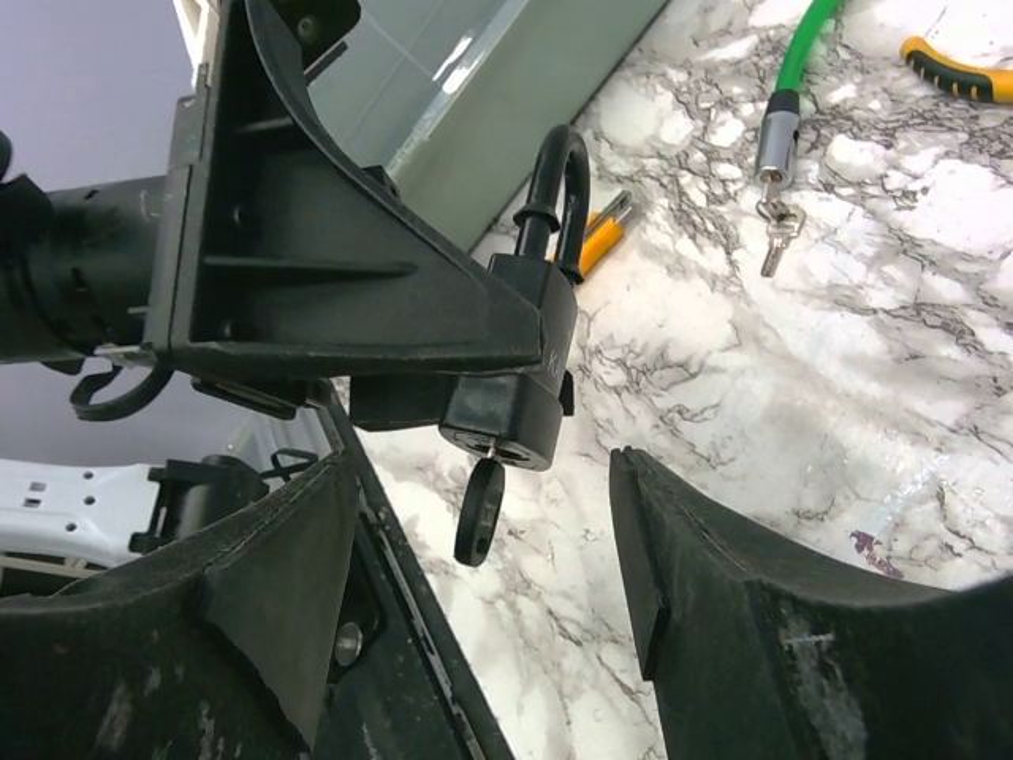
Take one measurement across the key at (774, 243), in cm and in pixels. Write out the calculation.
Real size ≈ 3.5 cm
Edges: (763, 262), (795, 209)
Apparent size = √((795 - 763)² + (262 - 209)²) = 62 px
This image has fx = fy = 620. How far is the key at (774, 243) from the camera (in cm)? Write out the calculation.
Depth = focal length · real size / apparent size = 620 · 3.5 / 62 = 35.0 cm
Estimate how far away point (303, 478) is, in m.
0.125
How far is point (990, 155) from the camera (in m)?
0.285
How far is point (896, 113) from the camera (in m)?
0.325
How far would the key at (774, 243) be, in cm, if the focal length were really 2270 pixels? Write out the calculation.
Depth = focal length · real size / apparent size = 2270 · 3.5 / 62 = 128.1 cm
